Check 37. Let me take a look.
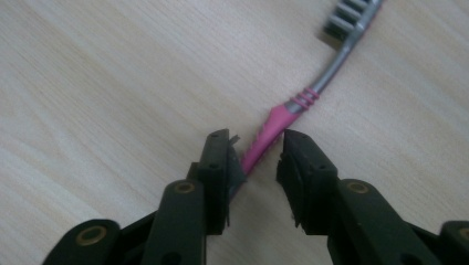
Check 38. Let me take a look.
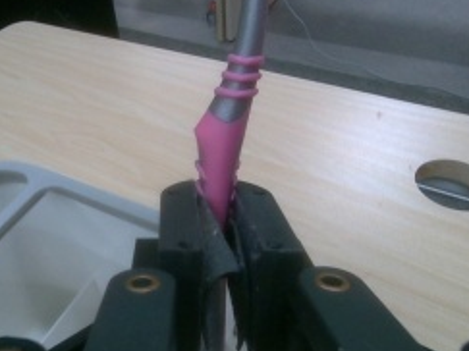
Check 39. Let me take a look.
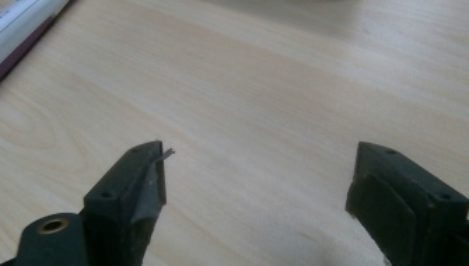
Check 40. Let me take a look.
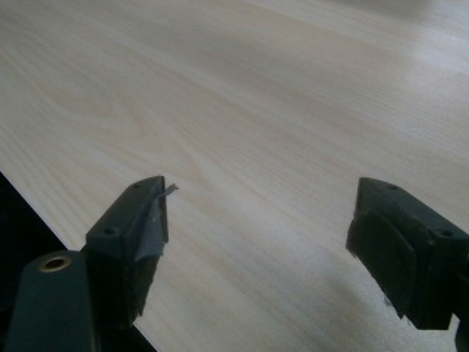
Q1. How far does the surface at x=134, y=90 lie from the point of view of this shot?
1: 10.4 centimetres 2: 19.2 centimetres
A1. 2

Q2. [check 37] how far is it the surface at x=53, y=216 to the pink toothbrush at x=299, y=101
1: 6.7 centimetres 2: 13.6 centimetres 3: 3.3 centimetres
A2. 2

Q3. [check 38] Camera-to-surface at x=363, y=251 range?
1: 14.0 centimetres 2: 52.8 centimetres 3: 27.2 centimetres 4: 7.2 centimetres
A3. 3

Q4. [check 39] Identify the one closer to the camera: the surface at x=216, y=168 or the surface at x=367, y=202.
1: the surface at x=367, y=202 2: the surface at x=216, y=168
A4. 1

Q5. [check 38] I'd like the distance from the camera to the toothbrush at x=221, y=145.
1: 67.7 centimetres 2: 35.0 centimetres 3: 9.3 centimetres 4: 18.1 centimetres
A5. 3

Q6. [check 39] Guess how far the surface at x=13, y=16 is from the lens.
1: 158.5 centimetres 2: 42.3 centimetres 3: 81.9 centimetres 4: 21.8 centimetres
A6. 4

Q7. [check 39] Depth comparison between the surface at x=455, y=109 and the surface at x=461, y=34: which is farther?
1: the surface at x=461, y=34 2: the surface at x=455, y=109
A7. 1

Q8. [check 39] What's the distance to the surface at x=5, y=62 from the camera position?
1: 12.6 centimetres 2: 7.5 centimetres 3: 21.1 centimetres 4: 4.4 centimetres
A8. 3

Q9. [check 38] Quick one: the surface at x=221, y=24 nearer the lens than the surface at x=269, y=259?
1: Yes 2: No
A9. 2

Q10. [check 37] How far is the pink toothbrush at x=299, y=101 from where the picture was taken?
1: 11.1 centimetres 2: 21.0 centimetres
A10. 1

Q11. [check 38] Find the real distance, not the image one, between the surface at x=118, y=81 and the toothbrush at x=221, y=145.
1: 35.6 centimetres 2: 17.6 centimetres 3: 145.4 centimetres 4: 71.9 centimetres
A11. 1

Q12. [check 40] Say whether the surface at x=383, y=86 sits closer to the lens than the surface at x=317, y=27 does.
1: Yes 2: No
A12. 1

